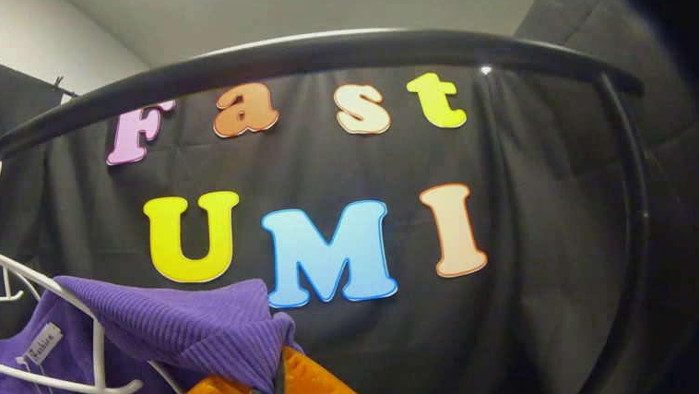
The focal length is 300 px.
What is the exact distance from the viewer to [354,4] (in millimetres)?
2136

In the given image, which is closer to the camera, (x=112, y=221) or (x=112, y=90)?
(x=112, y=90)

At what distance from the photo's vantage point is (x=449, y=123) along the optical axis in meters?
1.009

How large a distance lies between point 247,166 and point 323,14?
7.365ft

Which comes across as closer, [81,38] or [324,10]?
[81,38]

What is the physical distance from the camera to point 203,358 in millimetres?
85

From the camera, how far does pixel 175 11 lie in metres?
1.731

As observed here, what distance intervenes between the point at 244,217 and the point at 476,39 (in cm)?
83.7

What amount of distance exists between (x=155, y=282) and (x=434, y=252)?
0.859m

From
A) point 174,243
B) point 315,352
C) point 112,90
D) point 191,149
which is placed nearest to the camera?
point 112,90

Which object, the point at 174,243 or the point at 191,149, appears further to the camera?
the point at 191,149

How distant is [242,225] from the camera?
831 millimetres

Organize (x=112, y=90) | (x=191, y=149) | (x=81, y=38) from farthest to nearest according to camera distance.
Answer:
(x=81, y=38)
(x=191, y=149)
(x=112, y=90)

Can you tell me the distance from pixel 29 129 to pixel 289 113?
94.6cm

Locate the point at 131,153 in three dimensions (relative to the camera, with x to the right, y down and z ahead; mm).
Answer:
(-794, -200, 865)

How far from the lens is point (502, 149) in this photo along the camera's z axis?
942mm

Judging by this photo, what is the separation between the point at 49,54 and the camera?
0.889 m

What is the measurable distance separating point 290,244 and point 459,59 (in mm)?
765

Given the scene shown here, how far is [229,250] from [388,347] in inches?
22.29

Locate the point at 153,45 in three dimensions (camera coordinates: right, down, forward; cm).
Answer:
(-178.2, -177.6, 207.8)

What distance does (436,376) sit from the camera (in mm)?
714

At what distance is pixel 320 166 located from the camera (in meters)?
0.917

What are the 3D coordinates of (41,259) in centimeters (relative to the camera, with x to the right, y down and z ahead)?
(-109.5, 25.8, 60.6)
